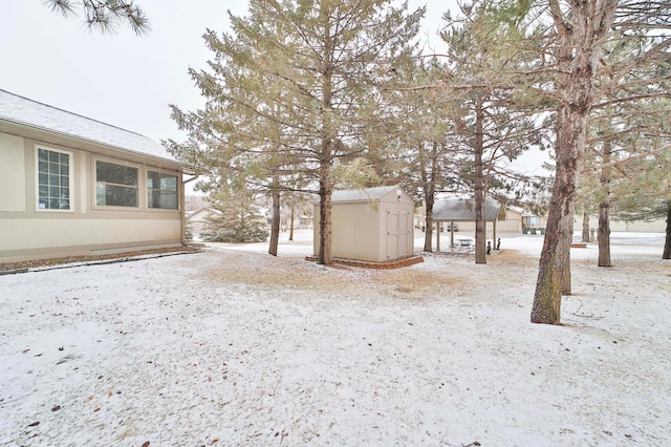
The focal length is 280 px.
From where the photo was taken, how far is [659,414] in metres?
2.20

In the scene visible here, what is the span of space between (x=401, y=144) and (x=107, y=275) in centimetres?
810

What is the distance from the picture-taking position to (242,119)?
7496 mm

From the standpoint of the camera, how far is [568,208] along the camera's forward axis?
418cm

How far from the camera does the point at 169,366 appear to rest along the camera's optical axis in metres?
2.80

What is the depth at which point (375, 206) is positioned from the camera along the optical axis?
7203 millimetres

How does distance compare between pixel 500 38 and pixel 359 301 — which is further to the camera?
pixel 359 301

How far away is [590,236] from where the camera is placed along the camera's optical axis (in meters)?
23.8

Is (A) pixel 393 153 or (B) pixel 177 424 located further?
(A) pixel 393 153

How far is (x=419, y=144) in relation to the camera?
10586 millimetres

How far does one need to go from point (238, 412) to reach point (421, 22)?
31.0ft

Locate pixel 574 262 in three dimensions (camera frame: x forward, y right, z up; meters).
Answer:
(10.89, 9.41, -1.55)

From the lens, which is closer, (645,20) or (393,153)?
(645,20)

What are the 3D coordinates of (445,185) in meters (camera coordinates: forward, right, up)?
(13.07, 5.19, 1.81)

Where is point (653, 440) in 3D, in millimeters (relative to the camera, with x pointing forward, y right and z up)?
(1933, 2228, -1516)

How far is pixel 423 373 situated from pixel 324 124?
560 centimetres

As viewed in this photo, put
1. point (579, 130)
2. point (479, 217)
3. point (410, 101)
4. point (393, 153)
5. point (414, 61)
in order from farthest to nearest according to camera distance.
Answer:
1. point (479, 217)
2. point (393, 153)
3. point (414, 61)
4. point (410, 101)
5. point (579, 130)

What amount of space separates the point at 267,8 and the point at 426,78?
194 inches

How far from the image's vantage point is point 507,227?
1325 inches

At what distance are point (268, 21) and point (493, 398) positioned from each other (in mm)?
8935

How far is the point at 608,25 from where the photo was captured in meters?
3.83

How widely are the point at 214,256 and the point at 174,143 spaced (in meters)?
3.85

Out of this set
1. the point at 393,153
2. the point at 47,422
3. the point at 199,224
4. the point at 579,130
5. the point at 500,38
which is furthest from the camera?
the point at 199,224
